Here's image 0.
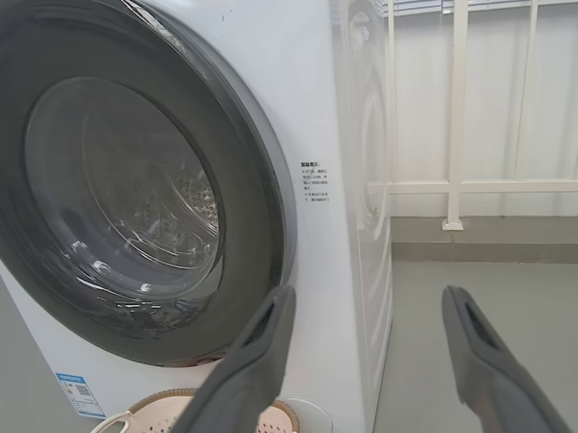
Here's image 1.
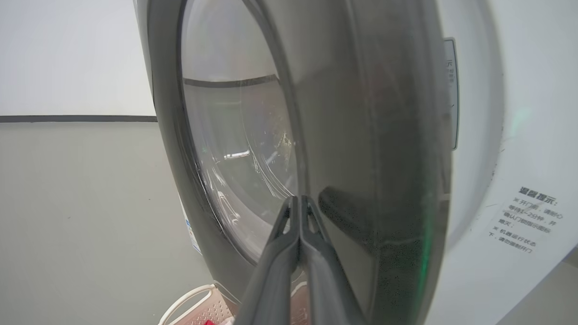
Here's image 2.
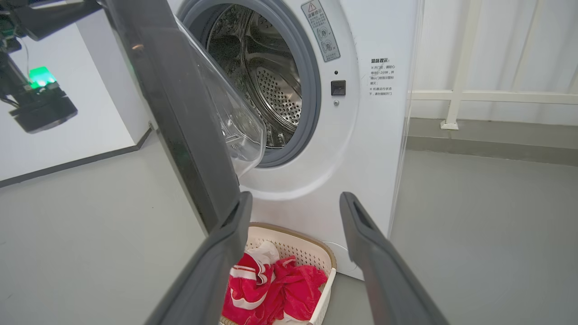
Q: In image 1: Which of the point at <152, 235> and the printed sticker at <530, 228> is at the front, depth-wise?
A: printed sticker at <530, 228>
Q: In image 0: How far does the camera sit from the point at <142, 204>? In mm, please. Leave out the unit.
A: 586
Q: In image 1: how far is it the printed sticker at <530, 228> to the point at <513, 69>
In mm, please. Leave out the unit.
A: 109
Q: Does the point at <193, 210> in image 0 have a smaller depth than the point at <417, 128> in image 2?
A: yes
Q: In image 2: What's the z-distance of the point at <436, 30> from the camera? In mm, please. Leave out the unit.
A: 928
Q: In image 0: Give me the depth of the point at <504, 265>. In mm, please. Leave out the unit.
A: 1071
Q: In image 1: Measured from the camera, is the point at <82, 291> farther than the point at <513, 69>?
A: yes
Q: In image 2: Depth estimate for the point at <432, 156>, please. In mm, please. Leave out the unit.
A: 947
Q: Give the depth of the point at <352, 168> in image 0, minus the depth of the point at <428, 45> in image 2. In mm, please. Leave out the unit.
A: -519
